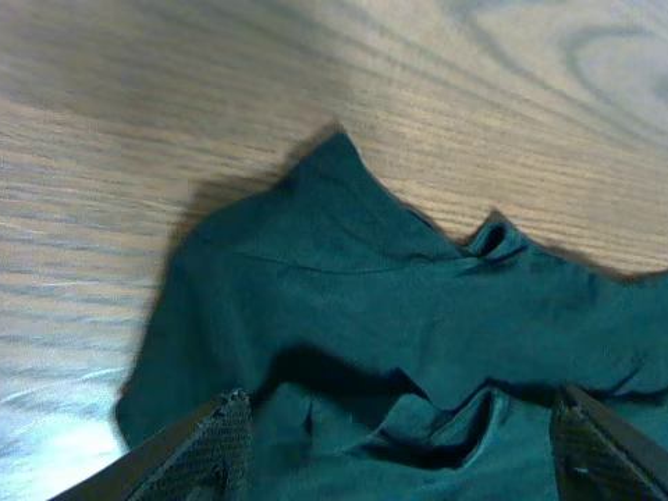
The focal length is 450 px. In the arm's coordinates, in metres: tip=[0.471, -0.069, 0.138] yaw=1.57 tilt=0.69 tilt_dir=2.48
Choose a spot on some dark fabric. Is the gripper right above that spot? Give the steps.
Dark fabric: pixel (402, 341)
Where the gripper would land: (262, 337)
Gap right in the image ~ 0.074 m
Gap up in the image ~ -0.005 m
Image right, in the arm's axes = (cos(yaw), sin(yaw)) = (cos(1.57), sin(1.57)) = (0.001, 1.000)
Image up, in the arm's axes = (-sin(yaw), cos(yaw)) = (-1.000, 0.001)
Move = gap right * image right + gap up * image up = 0.074 * (0.001, 1.000) + (-0.005) * (-1.000, 0.001) = (0.005, 0.074) m
Target = tip + move = (0.471, -0.069) + (0.005, 0.074) = (0.476, 0.005) m
Distance to move = sqrt(0.005**2 + 0.074**2) = 0.074 m
Lined up (within 0.02 m)? 0.074 >= 0.02, so no
